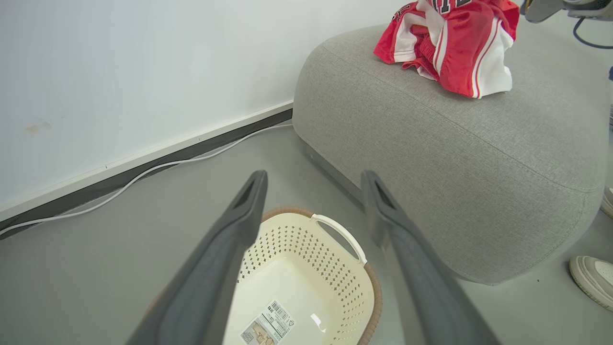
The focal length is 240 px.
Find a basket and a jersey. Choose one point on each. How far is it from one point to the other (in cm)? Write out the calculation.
Basket: pixel (307, 301), depth ≈ 41.7 cm
Jersey: pixel (448, 37), depth ≈ 32.2 cm
Difference in the image plane ≈ 46.7 cm
Depth difference = 41.7 − 32.2 = 9.5 cm
Straight-line distance = √(difference in the image plane² + depth difference²) = √(46.7² + 9.5²) = 47.7 cm
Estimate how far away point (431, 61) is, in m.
0.353
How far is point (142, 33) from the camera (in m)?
0.369
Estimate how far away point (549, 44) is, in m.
0.510
